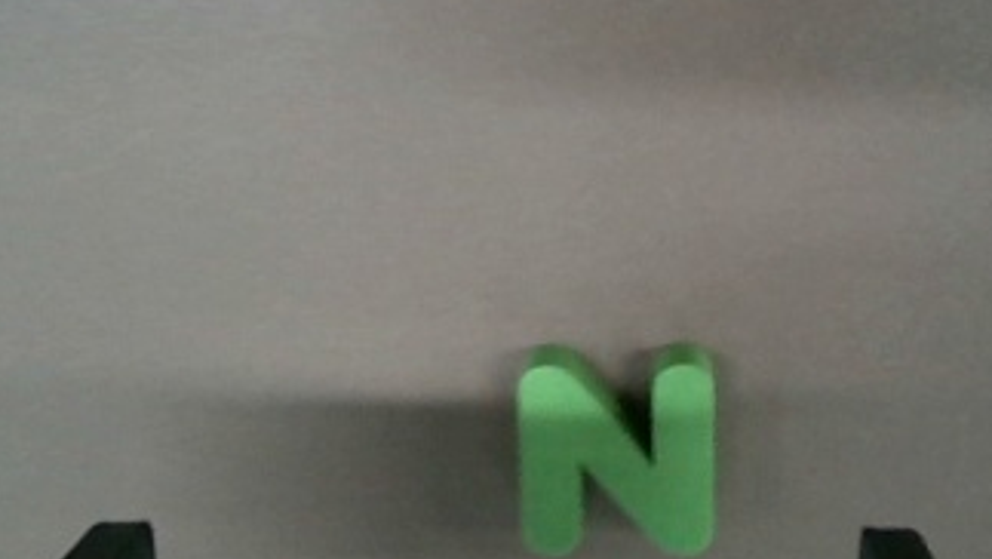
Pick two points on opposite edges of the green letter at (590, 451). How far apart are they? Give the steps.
Actual size ≈ 3.0 cm
Edge pixels: (520, 451), (714, 451)
Apparent size = 714 − 520 = 194 px
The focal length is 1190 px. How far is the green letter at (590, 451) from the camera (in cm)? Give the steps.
Depth = focal length × actual size / apparent size = 1190 × 3.0 / 194 = 18.4 cm
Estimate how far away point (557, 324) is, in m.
0.187
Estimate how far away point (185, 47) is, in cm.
17.9
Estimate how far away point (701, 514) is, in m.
0.184
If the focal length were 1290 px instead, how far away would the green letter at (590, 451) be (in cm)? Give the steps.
Depth = focal length × actual size / apparent size = 1290 × 3.0 / 194 = 19.9 cm
